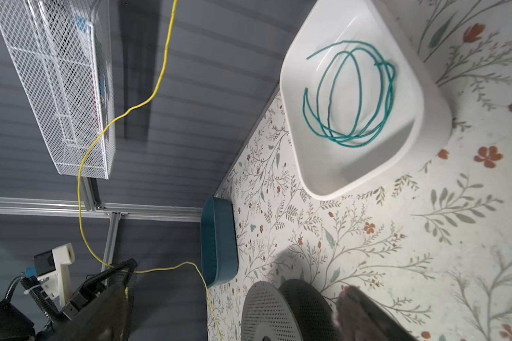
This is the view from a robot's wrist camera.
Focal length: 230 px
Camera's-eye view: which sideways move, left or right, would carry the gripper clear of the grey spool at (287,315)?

left

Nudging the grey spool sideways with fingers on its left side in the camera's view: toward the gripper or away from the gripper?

away from the gripper

